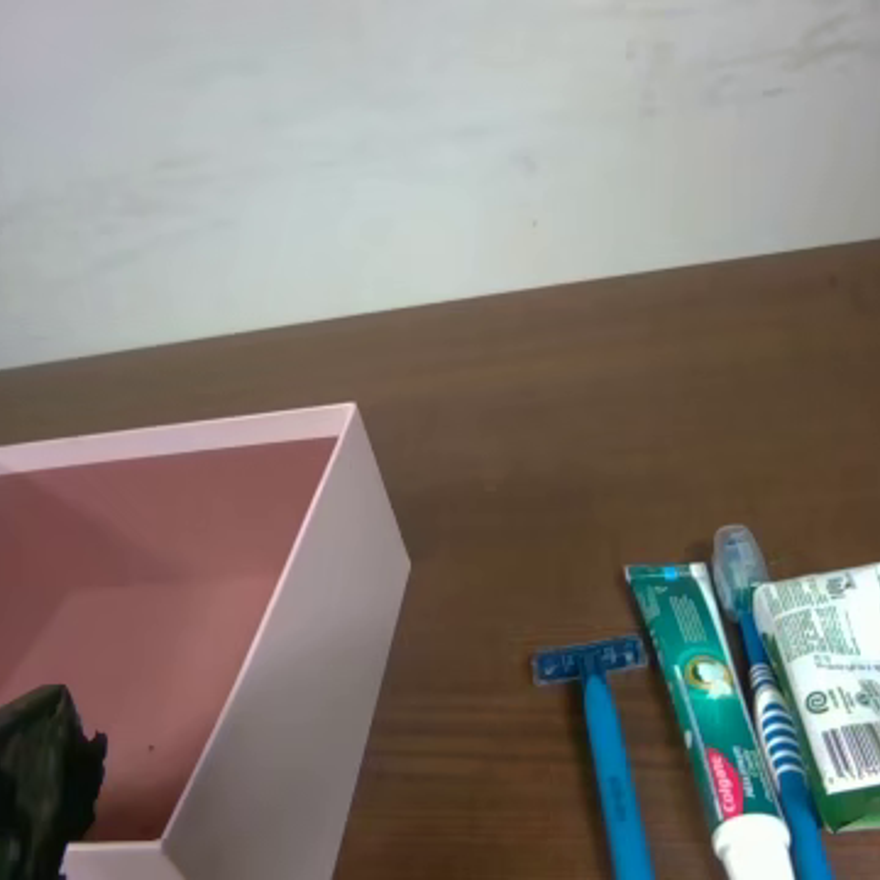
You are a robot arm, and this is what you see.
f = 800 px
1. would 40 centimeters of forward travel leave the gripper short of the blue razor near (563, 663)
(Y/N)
N
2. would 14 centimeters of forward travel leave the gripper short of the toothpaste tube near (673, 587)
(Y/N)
Y
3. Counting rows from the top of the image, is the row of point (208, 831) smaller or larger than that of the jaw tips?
larger
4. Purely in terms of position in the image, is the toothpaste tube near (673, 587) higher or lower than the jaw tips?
higher
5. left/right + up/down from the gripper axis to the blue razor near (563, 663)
3.7 centimeters right / 13.3 centimeters down
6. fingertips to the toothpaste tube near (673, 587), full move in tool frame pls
8.3 centimeters right / 11.4 centimeters down / 19.1 centimeters forward
